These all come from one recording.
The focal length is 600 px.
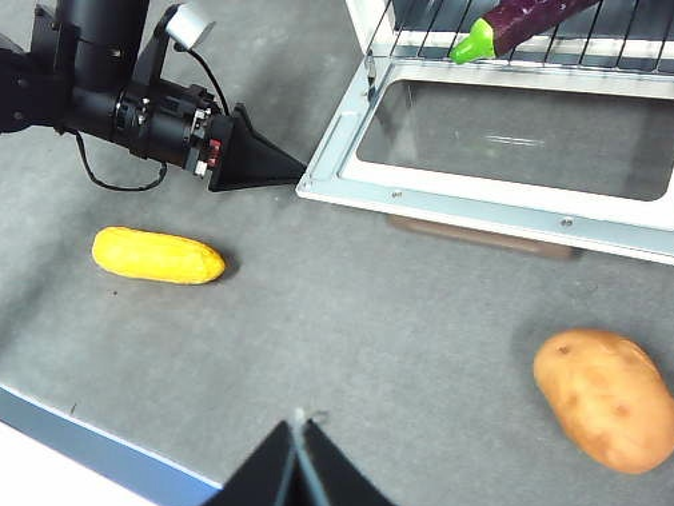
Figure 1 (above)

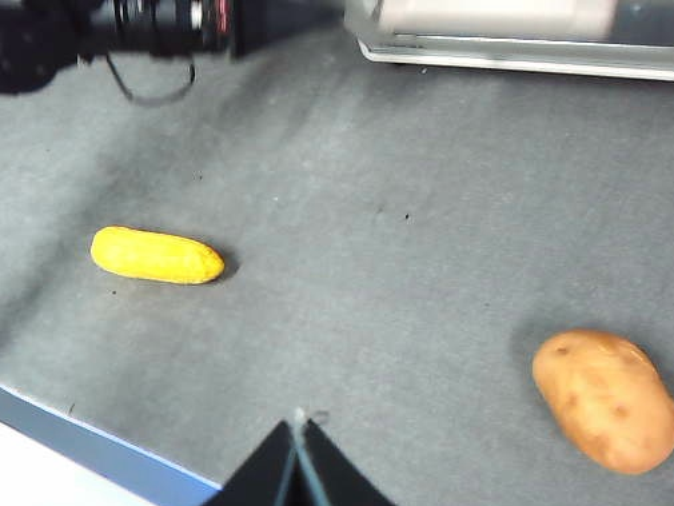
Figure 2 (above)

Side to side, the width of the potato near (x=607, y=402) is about 6.2 cm.
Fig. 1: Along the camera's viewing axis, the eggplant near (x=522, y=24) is 41.3 cm out.
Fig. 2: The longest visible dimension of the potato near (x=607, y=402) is 9.0 cm.
